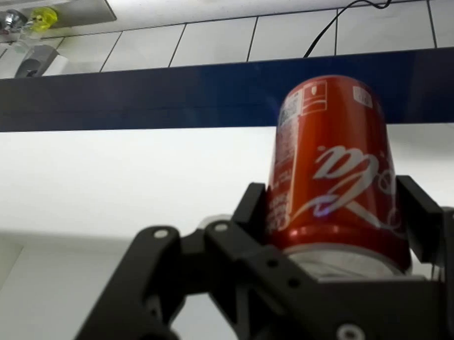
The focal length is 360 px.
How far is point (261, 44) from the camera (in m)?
0.870
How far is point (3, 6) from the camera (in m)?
1.059
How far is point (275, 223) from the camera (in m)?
0.138
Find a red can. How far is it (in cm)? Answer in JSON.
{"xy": [333, 219], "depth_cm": 12.8}
